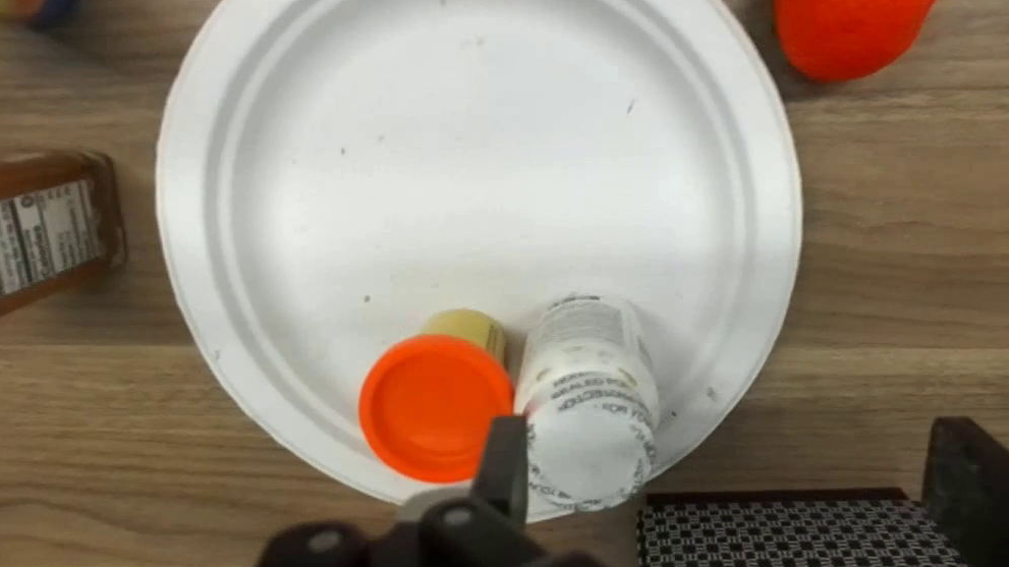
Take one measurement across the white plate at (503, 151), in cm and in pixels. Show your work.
Real size ≈ 21.7 cm
Edges: (162, 235), (800, 235)
Size in pixels = 800 - 162 = 638 px
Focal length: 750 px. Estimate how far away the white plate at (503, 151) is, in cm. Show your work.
Distance from the camera = focal length * real size / size in pixels = 750 * 21.7 / 638 = 25.5 cm
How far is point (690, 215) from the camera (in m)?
0.271
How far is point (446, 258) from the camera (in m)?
0.278
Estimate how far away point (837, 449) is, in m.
0.308
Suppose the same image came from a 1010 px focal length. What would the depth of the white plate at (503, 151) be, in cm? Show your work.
Distance from the camera = focal length * real size / size in pixels = 1010 * 21.7 / 638 = 34.4 cm
